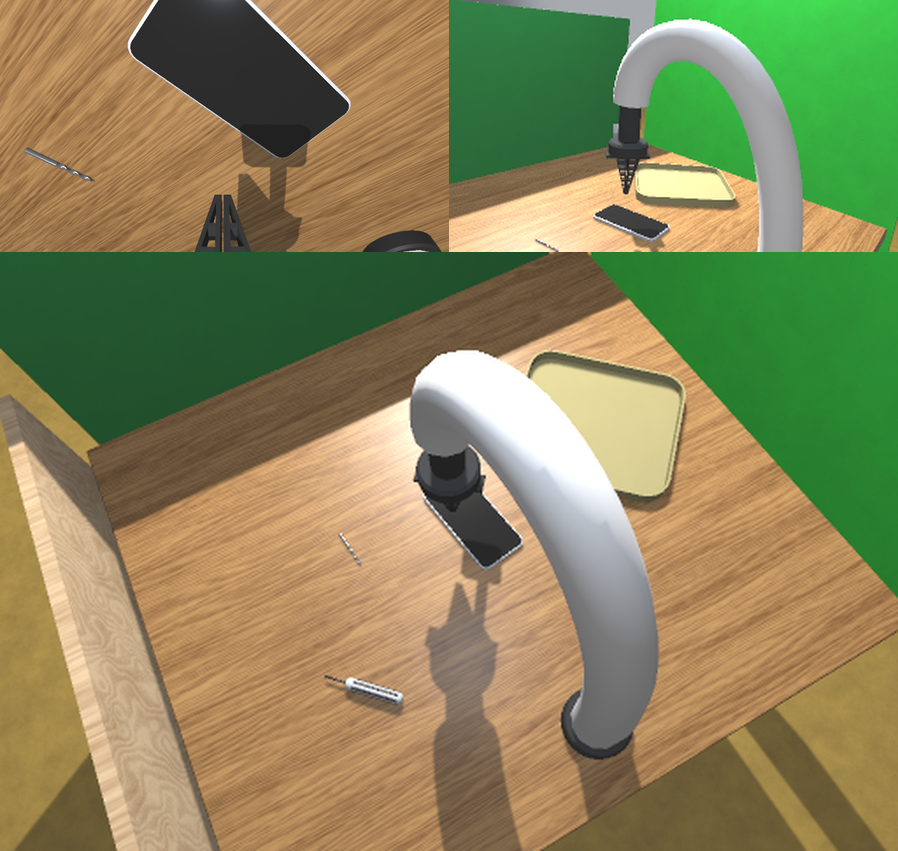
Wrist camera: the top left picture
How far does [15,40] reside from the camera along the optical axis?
0.546 feet

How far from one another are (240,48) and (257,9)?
0.084ft

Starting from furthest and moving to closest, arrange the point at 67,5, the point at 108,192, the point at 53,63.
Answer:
the point at 108,192 → the point at 53,63 → the point at 67,5

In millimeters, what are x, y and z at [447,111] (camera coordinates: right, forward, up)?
(187, 211, 12)

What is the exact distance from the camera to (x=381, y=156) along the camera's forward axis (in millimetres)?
239

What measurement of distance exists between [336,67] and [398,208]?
210mm

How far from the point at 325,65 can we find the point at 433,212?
0.252 meters

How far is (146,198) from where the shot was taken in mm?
265

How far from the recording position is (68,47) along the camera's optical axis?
0.170 metres

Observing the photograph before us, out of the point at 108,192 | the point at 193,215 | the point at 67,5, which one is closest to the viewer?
the point at 67,5

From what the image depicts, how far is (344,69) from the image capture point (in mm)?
186

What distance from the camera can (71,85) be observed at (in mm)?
186

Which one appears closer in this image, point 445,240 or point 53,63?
point 53,63

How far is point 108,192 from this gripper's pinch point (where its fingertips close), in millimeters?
172

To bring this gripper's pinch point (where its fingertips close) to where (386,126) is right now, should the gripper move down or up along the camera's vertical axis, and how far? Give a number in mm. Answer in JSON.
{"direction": "up", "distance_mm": 39}

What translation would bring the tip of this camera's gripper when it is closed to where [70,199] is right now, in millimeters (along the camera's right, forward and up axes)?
(-159, 127, -38)

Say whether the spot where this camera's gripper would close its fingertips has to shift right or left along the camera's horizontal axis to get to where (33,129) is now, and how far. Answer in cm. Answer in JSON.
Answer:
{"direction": "left", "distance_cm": 15.7}

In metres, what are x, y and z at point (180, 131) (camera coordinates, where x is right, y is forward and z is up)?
(-0.038, 0.215, -0.005)

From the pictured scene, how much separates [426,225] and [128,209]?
1.172 feet

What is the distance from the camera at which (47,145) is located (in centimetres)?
21.9

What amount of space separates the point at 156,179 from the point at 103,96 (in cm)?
9.7

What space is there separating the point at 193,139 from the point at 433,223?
1.041 ft

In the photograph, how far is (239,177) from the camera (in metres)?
0.250

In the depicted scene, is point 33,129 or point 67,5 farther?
point 33,129

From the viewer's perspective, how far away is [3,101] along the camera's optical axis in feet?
0.632

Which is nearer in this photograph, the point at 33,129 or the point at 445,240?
the point at 33,129

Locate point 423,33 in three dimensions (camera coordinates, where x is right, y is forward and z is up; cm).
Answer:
(13.6, 17.2, 6.3)
